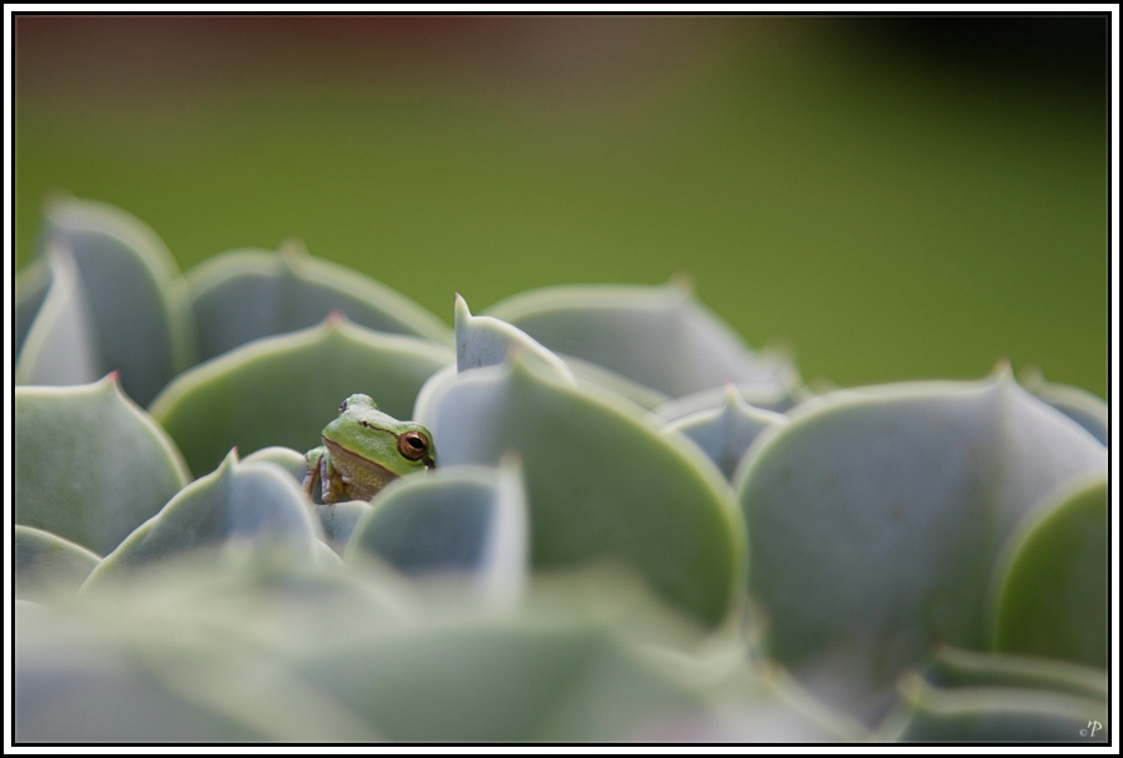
Q1. The green tree frog — how wide is it in reality (centimetres)? No need to be exact. Number only.
A1. 2

